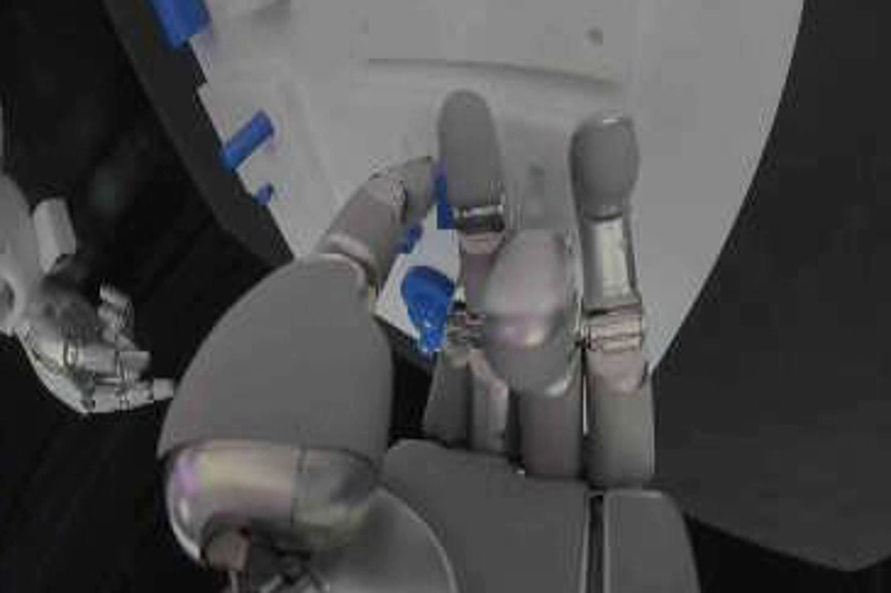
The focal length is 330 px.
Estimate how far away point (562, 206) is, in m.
0.121
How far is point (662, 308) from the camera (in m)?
0.125
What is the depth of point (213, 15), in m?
0.185
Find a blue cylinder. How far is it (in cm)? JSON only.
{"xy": [259, 130], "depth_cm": 20.0}
